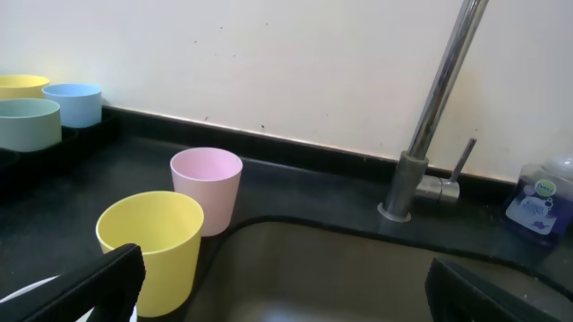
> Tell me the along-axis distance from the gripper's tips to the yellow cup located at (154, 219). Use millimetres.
about 136mm
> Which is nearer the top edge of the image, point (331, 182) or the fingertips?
point (331, 182)
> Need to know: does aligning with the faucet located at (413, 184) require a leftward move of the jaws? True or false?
false
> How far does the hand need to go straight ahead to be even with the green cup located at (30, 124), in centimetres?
about 26cm
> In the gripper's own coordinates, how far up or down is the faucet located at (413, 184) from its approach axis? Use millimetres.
down: 135mm
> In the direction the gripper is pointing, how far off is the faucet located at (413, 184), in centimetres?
about 27cm
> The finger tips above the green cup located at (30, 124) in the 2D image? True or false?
false
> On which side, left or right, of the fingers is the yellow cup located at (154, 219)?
left
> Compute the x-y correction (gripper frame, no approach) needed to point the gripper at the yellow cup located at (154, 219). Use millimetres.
left: 121mm, then down: 93mm
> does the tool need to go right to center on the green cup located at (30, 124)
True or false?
false
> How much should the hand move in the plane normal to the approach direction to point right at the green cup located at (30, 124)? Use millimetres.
left: 313mm, then down: 49mm
